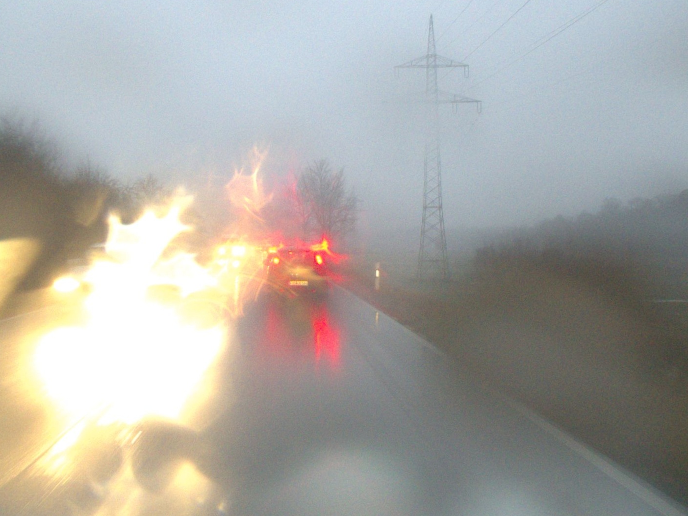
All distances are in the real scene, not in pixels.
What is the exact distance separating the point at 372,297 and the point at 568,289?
960cm

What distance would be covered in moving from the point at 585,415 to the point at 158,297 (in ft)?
36.1

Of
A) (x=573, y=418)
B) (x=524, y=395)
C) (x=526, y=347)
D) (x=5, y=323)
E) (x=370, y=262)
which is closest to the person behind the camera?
(x=573, y=418)

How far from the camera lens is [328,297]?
799 inches

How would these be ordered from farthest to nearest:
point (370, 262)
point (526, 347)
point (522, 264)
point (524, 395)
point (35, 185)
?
point (35, 185) → point (370, 262) → point (522, 264) → point (526, 347) → point (524, 395)

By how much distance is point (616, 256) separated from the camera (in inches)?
568

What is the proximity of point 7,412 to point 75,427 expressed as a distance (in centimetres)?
90

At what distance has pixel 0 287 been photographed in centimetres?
2737

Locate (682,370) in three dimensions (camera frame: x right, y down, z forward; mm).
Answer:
(5210, 1653, 12513)

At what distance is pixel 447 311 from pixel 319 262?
4.45 meters

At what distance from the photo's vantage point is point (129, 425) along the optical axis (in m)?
6.93

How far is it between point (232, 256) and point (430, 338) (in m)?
64.3

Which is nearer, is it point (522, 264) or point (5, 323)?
point (5, 323)

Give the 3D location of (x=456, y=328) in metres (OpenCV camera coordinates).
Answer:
(2.07, 1.24, 14.77)

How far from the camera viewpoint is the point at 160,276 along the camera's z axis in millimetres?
16971

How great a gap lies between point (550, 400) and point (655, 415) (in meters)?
1.08

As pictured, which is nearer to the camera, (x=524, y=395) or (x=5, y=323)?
(x=524, y=395)

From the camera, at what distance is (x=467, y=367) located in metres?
10.2

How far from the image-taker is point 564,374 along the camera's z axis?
979 cm

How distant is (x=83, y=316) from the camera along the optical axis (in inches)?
636

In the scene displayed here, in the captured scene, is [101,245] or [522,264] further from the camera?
[522,264]

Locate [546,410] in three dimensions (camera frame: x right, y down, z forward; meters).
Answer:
(2.02, 1.45, 8.05)

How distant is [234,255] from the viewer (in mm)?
76672
